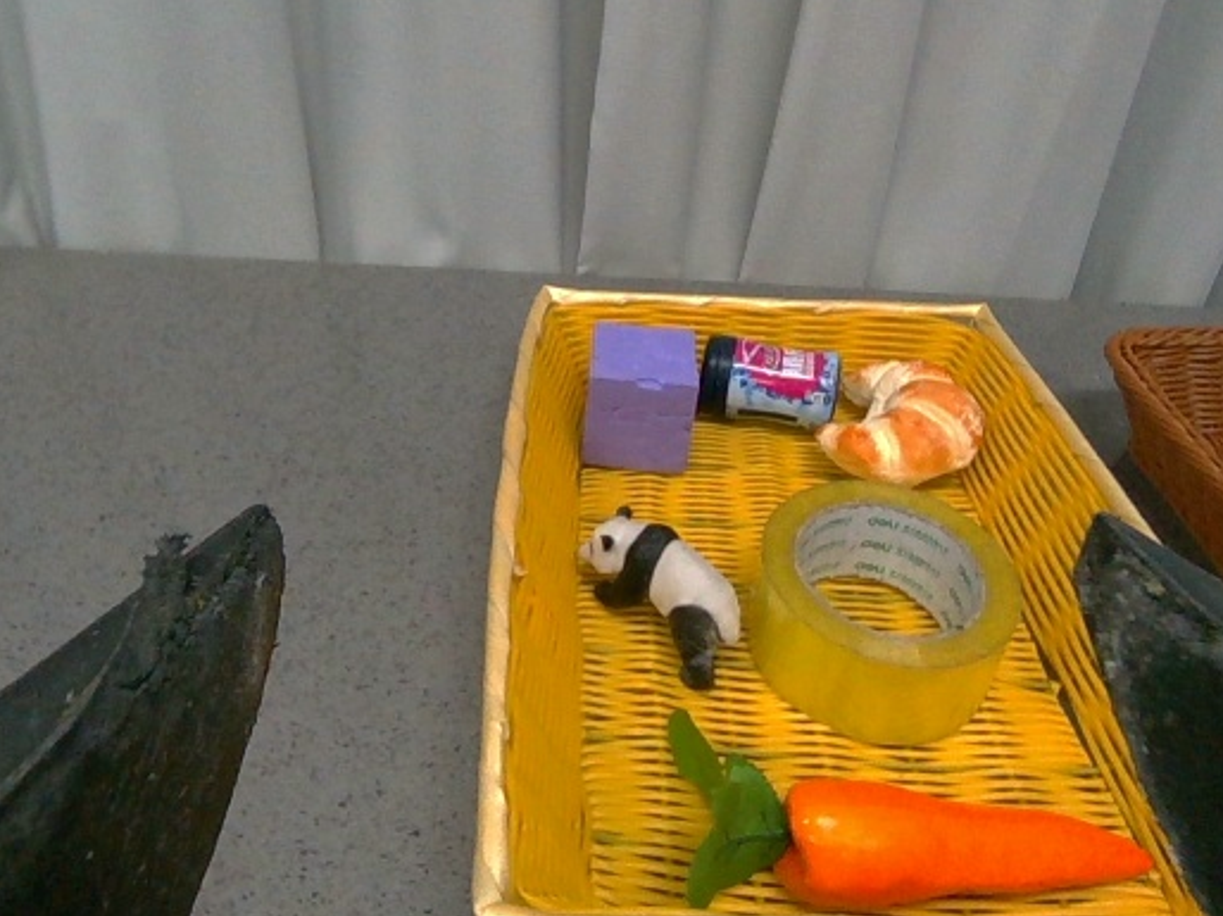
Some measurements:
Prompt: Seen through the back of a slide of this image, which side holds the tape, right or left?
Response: left

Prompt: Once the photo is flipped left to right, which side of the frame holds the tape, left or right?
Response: left

